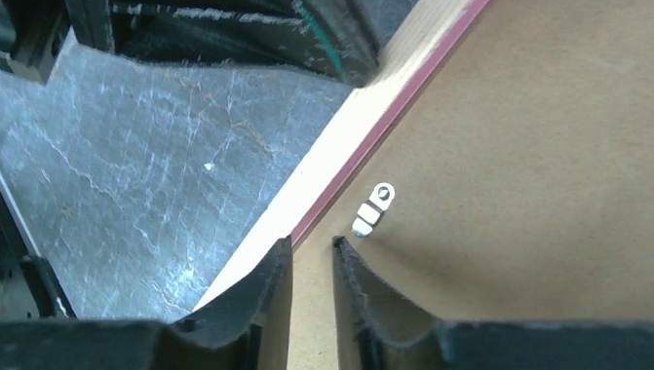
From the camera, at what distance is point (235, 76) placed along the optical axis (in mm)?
206

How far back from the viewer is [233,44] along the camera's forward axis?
131 millimetres

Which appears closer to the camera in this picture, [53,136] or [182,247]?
[182,247]

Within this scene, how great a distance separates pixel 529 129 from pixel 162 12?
110mm

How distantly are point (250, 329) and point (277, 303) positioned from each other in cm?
2.2

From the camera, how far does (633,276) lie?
11.6 cm

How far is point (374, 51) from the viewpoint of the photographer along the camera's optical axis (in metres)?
0.140

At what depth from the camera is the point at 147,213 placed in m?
0.240

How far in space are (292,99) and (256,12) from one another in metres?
0.074

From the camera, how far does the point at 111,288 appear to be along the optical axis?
25.8cm

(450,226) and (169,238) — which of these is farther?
(169,238)

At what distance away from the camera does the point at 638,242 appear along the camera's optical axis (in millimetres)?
116

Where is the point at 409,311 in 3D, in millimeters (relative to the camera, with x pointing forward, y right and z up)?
(82, 16, -25)

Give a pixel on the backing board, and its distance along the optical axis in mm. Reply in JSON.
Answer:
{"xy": [588, 159], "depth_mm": 122}

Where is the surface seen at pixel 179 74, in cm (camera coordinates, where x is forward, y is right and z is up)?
(22.6, -7.9, 5.9)

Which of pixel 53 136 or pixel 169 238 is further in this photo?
pixel 53 136

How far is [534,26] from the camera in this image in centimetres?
13.1

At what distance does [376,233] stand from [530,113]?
0.211 feet
